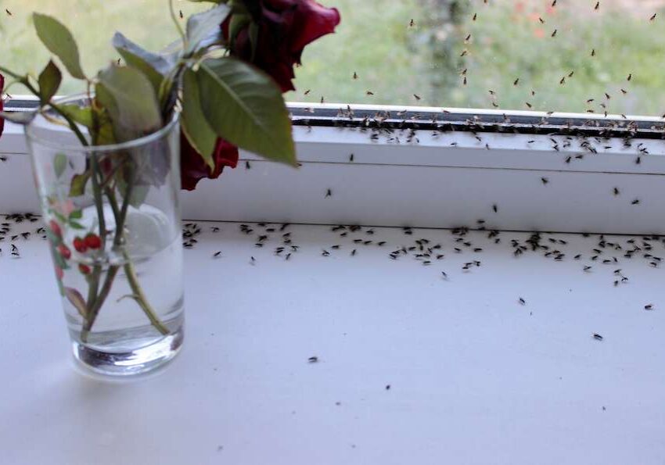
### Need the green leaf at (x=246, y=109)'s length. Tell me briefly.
Probably 2.5 inches.

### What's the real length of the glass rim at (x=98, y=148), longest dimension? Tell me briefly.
2.8 inches or so.

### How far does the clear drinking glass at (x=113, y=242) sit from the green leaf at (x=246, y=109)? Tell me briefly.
Roughly 4.8 inches in a straight line.

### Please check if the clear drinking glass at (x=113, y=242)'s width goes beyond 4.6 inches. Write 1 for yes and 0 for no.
0

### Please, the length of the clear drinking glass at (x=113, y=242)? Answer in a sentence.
I'd say 5.7 inches.

